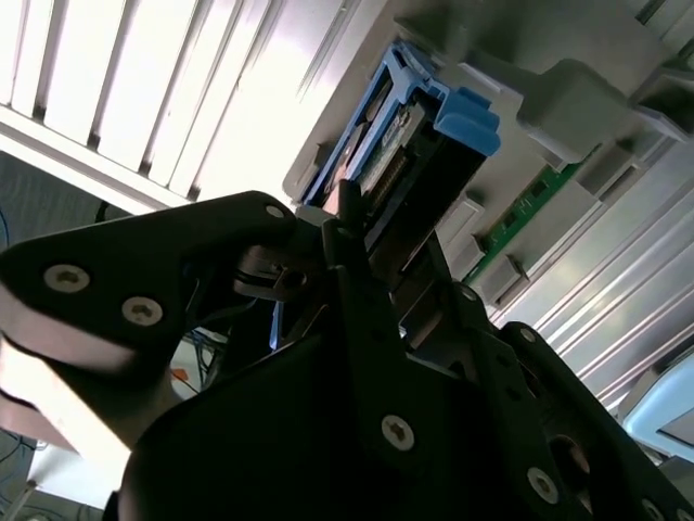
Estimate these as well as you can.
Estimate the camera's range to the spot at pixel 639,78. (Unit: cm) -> approx. 27.2 cm
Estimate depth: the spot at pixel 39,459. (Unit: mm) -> approx. 1690 mm
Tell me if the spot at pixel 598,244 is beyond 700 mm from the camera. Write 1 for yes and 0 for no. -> 0
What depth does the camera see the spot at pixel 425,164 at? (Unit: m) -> approx. 0.129 m
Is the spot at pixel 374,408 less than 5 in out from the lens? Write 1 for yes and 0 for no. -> 1
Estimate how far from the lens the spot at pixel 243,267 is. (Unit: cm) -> approx. 10.7 cm
